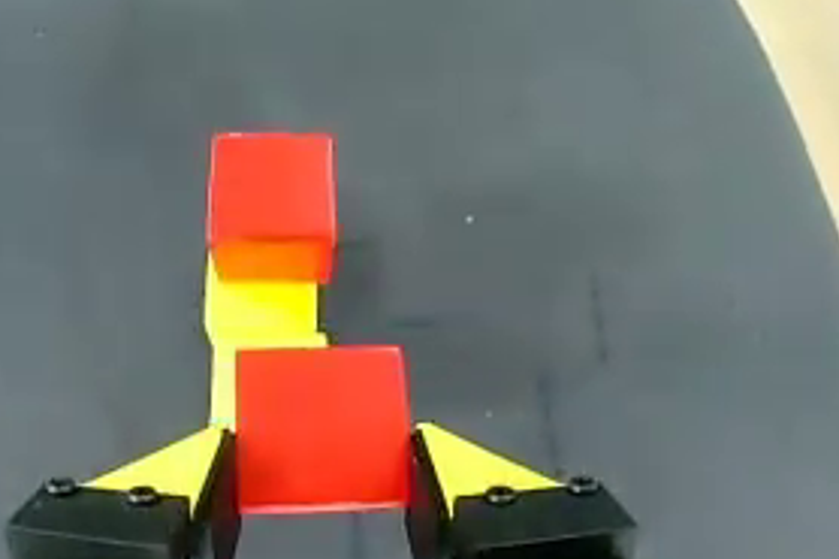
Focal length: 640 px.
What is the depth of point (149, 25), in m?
0.330
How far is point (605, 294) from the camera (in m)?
0.273
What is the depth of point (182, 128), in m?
0.299
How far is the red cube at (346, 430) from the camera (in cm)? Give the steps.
True span ≈ 3.0 cm
Endpoints: (236, 430), (408, 430)
Span in pixels = 408 - 236 = 172 px
Distance from the camera = focal length · true span / span in pixels = 640 · 3.0 / 172 = 11.2 cm
